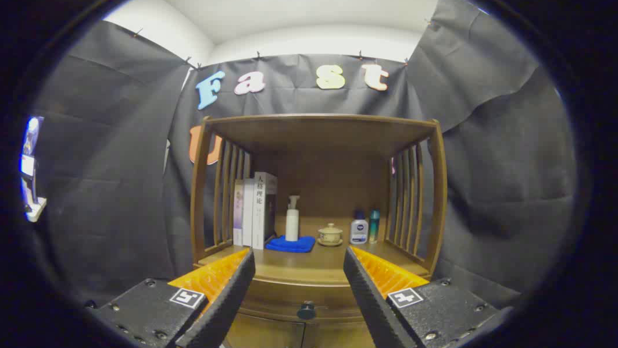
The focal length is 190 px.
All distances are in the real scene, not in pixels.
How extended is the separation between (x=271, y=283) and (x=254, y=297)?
6.7 cm

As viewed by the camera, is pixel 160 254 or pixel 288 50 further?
pixel 288 50

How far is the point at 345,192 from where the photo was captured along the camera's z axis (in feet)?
2.261

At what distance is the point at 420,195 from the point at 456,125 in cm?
75.1

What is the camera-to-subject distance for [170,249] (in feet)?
2.796

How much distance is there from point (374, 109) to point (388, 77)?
1.356 ft

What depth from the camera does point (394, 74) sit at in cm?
122.7

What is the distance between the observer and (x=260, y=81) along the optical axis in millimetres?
1194

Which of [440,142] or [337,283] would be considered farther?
[440,142]

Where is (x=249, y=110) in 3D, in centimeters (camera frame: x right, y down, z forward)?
(-39.0, -48.3, 113.6)

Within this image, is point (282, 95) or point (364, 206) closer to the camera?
point (364, 206)

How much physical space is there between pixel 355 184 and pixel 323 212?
0.550 ft

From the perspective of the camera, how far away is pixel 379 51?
1409 mm

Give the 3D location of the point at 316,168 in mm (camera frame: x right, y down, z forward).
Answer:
(29, -24, 709)

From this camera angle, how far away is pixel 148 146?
0.786m

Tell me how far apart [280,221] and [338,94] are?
41.76 inches

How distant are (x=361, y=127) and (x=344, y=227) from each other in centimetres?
43.1

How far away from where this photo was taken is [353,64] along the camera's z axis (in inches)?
50.28

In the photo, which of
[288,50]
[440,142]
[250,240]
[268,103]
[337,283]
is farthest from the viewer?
[288,50]

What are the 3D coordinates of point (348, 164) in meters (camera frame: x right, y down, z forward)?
(0.151, -0.040, 0.705)

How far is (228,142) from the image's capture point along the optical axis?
53.4 cm

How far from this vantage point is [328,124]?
421 millimetres

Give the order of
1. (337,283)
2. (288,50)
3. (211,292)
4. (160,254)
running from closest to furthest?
(211,292) → (337,283) → (160,254) → (288,50)
